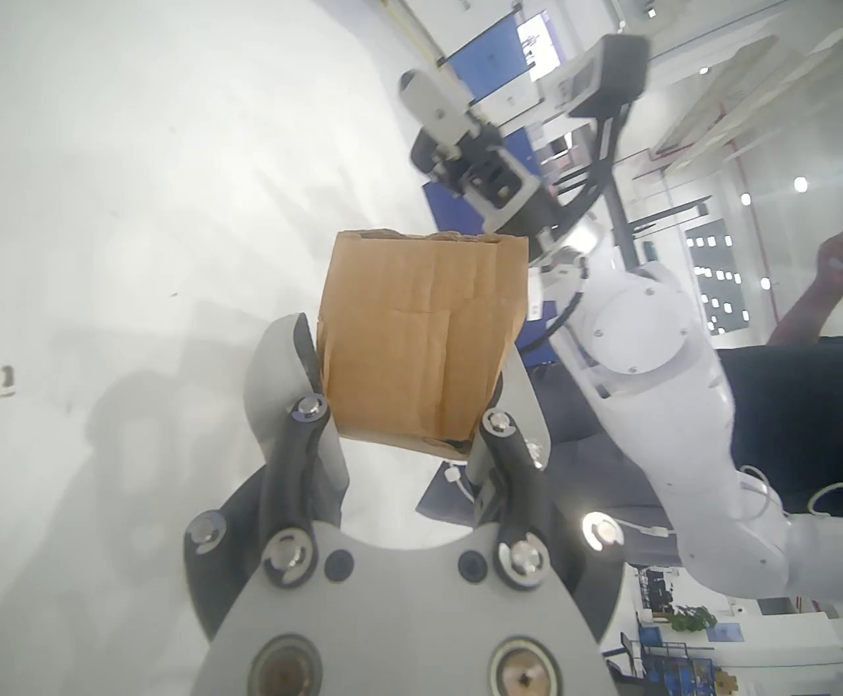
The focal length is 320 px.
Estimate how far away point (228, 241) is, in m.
0.204
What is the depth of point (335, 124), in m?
0.356
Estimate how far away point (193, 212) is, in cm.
18.9
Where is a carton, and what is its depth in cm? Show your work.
Location: (415, 316)
Opposite edges: (407, 448), (431, 234)
Apparent size = sqrt((431 - 407)^2 + (448 - 234)^2) = 215 px
True size: about 8.0 cm
Depth = focal length * true size / apparent size = 320 * 8.0 / 215 = 11.9 cm
